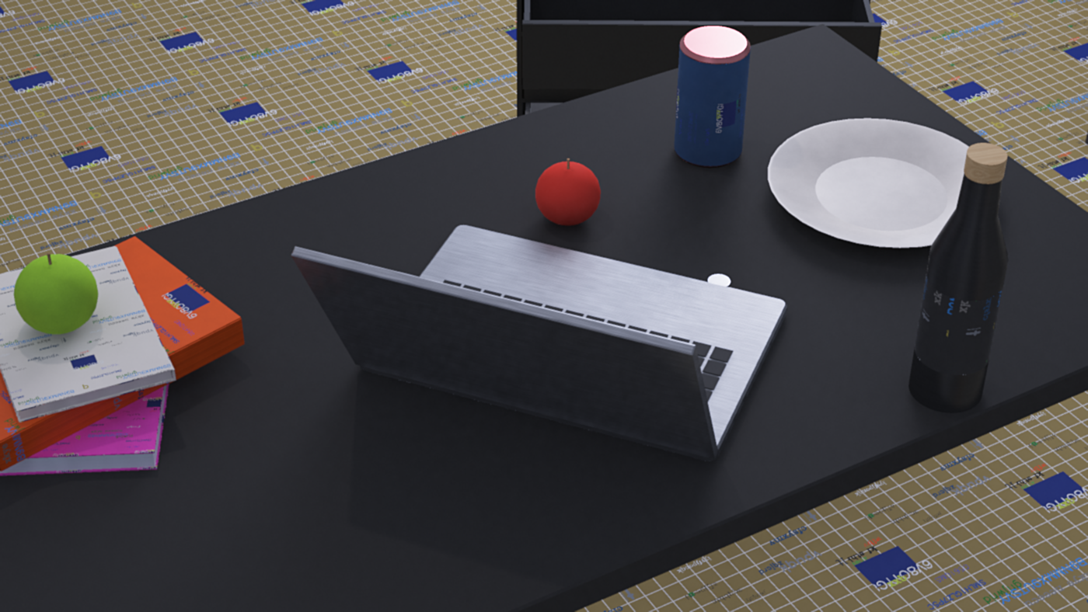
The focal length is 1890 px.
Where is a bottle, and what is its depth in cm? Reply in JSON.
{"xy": [962, 291], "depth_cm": 145.6}
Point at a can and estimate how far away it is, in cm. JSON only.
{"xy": [711, 96], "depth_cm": 175.9}
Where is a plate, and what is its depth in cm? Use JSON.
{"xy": [870, 180], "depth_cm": 178.9}
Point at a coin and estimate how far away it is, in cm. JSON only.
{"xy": [720, 279], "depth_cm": 166.7}
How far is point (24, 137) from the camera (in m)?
3.567
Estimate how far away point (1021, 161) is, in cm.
352.1
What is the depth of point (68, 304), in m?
1.479
